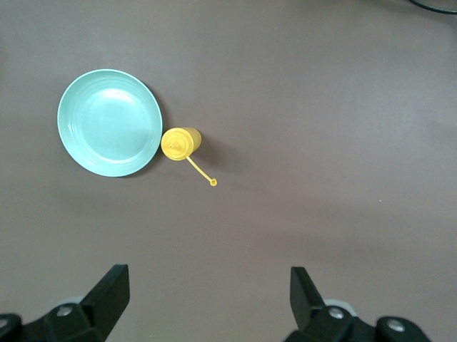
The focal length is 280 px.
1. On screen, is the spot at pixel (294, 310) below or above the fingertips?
below
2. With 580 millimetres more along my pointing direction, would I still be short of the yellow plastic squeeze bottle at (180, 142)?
no
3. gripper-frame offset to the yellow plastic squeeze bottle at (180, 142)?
left 0.06 metres, up 0.07 metres and forward 0.24 metres
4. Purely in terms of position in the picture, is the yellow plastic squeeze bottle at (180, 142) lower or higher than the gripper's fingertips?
higher
